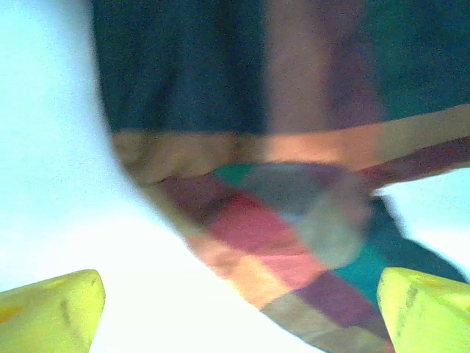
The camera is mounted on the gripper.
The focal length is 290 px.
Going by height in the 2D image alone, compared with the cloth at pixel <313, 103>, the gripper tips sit lower.
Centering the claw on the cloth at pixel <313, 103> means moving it 2 inches to the right and 1 inch up.
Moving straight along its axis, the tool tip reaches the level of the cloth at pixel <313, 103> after 5 inches.
